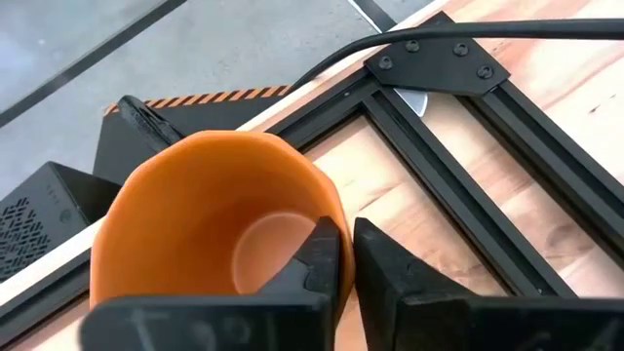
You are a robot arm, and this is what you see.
Query: How far is the surface at [100, 280] from the surface at [512, 336]? I need it in inches.
Result: About 4.5 inches.
Query: Range to the surface at [184, 232]? I need it in inches.
Result: It's 5.3 inches away.
Query: Distance of the surface at [134, 230] from the lens? I need it in inches.
Result: 4.5 inches from the camera.
Query: From this vantage point, how far off is the surface at [301, 252]? I need it in inches.
Result: Close to 3.1 inches.
Query: Compute the norm of the vector from the surface at [134, 230] to the surface at [322, 261]. I need it in inches.
Result: Looks like 3.2 inches.
Query: I'd like the distance from the camera to the surface at [100, 280]. I need it in inches.
Result: The depth is 4.0 inches.
Query: Is the surface at [322, 261] at a shallower depth than the surface at [438, 312]?
Result: No
Query: So how far away from us is the surface at [512, 336] in this picture? I need it in inches.
Result: Estimated at 1.4 inches.
